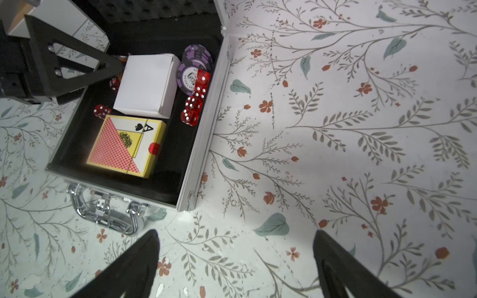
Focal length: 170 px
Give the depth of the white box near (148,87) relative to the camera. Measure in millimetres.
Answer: approx. 211 mm
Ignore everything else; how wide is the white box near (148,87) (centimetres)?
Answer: approx. 7.6 cm
